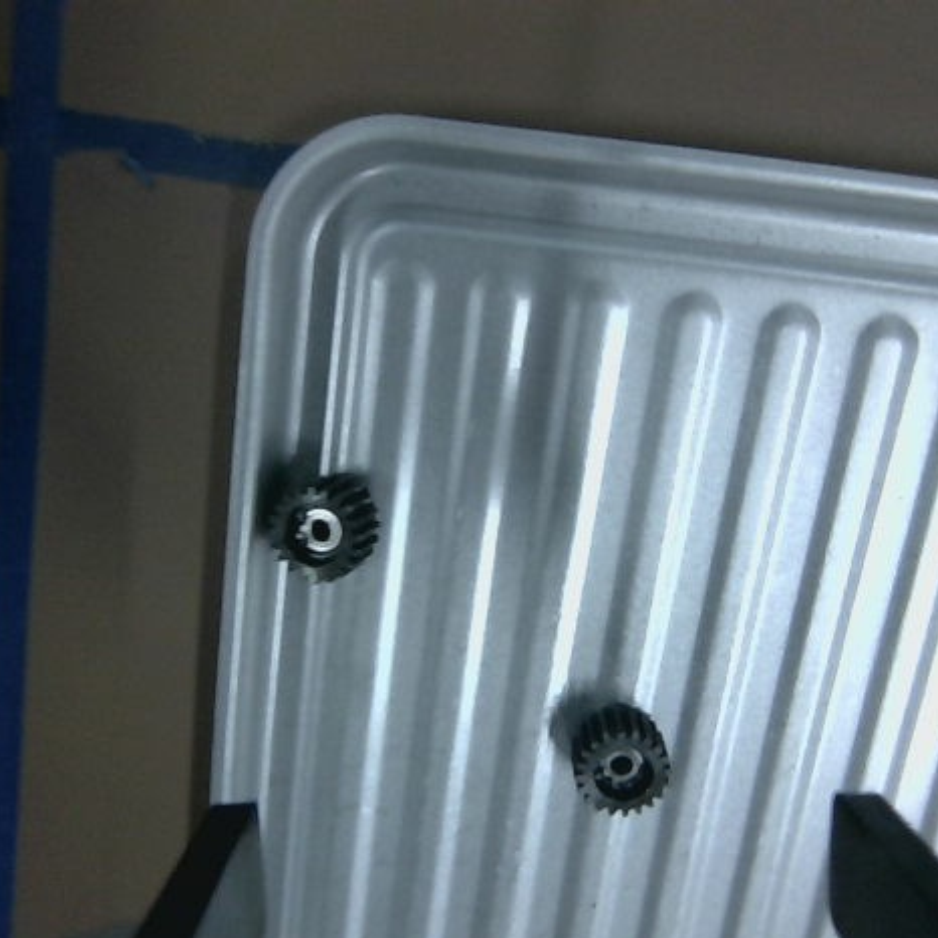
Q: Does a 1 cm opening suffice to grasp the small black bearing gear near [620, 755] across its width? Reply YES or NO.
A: NO.
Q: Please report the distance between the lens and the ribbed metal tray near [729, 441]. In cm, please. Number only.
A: 20.0
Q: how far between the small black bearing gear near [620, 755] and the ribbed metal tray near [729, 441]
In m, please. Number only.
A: 0.075
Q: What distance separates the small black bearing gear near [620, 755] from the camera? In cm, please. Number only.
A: 21.2
